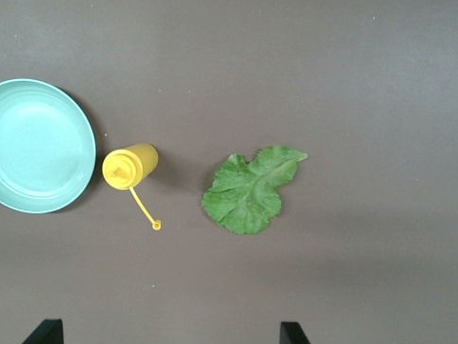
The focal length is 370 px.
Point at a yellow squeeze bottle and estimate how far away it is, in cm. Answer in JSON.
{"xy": [126, 166], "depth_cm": 41.4}
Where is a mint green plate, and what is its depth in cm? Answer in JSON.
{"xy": [29, 134], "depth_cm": 55.7}
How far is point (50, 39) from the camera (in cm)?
53.1
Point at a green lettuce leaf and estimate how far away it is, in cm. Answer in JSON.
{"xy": [242, 199], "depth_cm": 56.4}
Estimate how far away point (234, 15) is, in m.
0.516
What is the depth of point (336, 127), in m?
0.545
